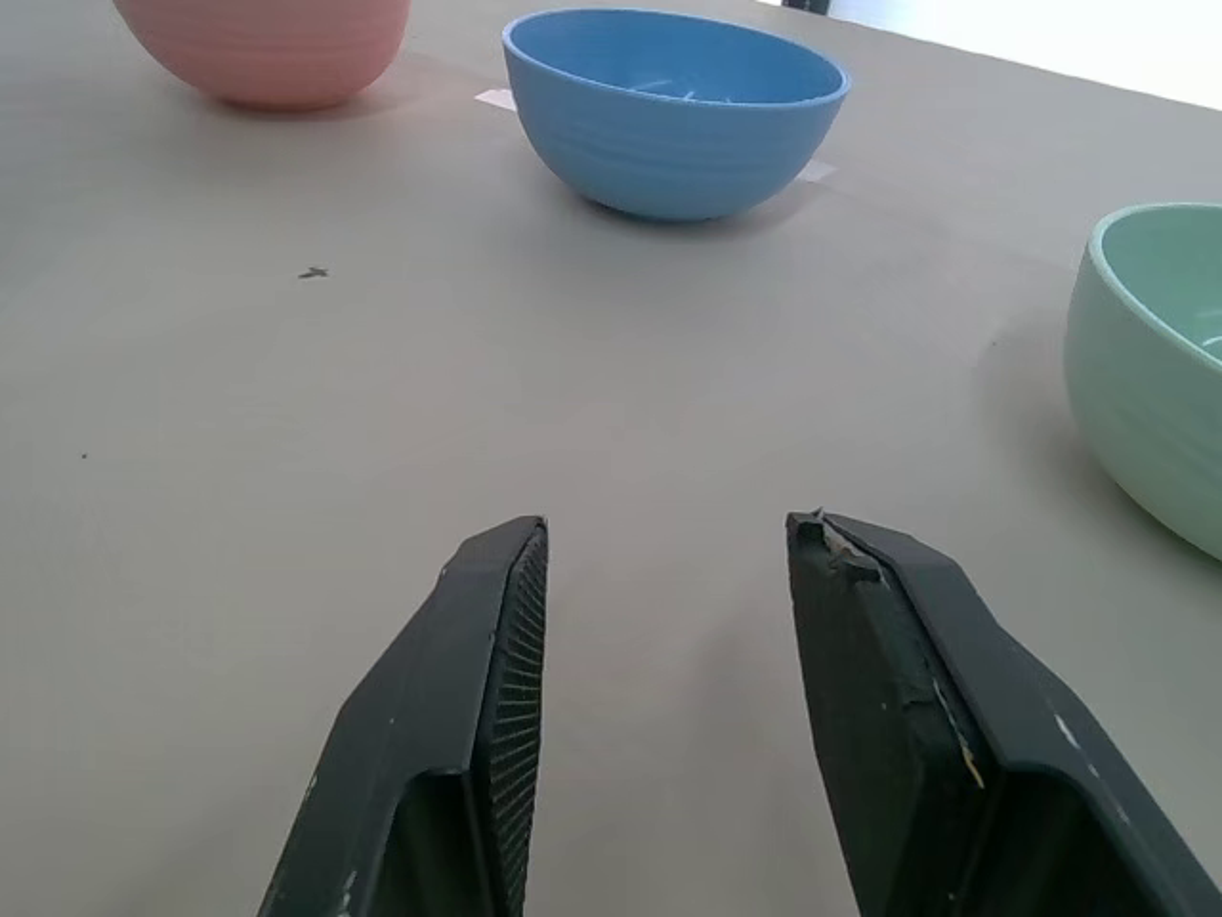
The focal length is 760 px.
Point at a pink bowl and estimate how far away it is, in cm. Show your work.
Position in the image: (249, 52)
Edge pixels: (151, 54), (394, 54)
Apparent size = 394 - 151 = 243 px
Actual size ≈ 9.9 cm
Distance = focal length × actual size / apparent size = 760 × 9.9 / 243 = 31.0 cm
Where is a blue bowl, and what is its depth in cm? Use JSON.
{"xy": [669, 115], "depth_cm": 23.7}
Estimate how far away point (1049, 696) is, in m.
0.06
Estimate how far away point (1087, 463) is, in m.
0.21
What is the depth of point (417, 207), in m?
0.29
